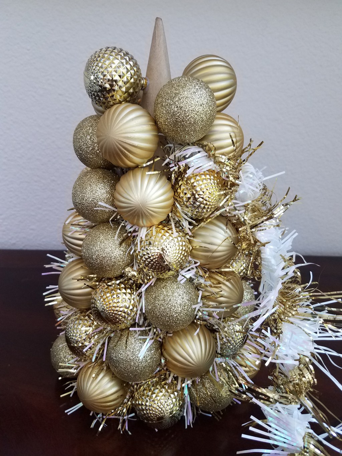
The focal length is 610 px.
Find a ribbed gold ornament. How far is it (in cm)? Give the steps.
Pixel: (112, 77)
Edge pixels: (89, 57), (137, 98)
Size in the image = √((137 - 89)² + (98 - 57)²) = 63 px
Physical size ≈ 4.0 cm
Distance from the camera = focal length × physical size / size in the image = 610 × 4.0 / 63 = 38.7 cm
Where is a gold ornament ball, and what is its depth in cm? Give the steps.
Pixel: (184, 109)
Edge pixels: (178, 142), (190, 77)
Size in the image = √((190 - 178)² + (142 - 77)²) = 66 px
Physical size ≈ 4.0 cm
Distance from the camera = focal length × physical size / size in the image = 610 × 4.0 / 66 = 37.0 cm
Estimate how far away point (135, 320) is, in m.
0.403
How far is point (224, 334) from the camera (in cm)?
41.5
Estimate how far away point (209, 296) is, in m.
0.399
